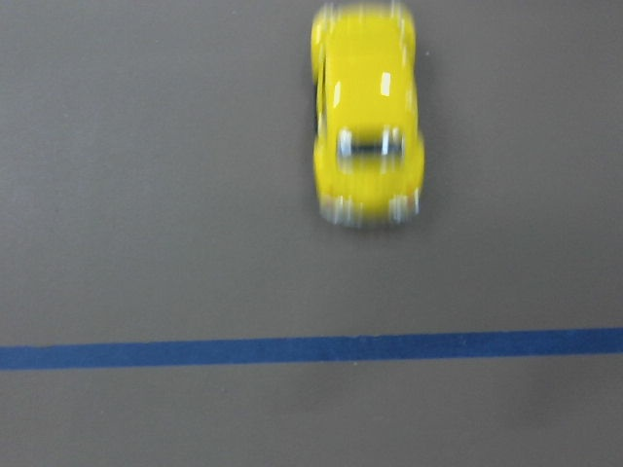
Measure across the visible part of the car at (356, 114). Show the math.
Actual span ≈ 4.2 cm
Edge pixels: (316, 116), (416, 113)
Span in the image = √((416 - 316)² + (116 - 113)²) = 100 px
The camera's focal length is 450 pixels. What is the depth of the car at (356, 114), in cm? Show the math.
Depth = focal length × actual span / span in the image = 450 × 4.2 / 100 = 18.9 cm
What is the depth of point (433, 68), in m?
0.224
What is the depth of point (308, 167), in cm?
21.3
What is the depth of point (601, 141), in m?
0.210
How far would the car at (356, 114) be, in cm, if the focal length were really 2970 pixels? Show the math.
Depth = focal length × actual span / span in the image = 2970 × 4.2 / 100 = 124.7 cm
